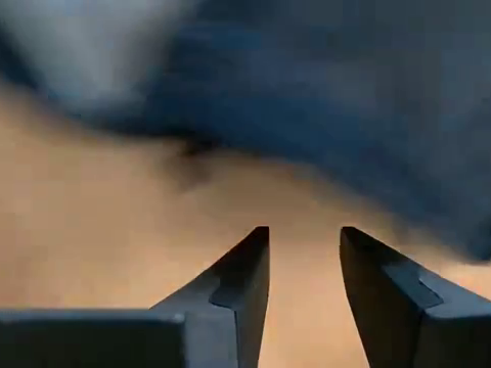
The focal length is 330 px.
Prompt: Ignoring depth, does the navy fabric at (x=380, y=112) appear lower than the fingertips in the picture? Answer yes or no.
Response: No.

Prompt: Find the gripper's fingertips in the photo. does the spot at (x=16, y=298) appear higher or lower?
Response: The spot at (x=16, y=298) is lower in the photo.

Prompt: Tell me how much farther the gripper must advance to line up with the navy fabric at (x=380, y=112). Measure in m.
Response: The navy fabric at (x=380, y=112): 0.072 m.

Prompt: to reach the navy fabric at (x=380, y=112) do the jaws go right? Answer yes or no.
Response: Yes

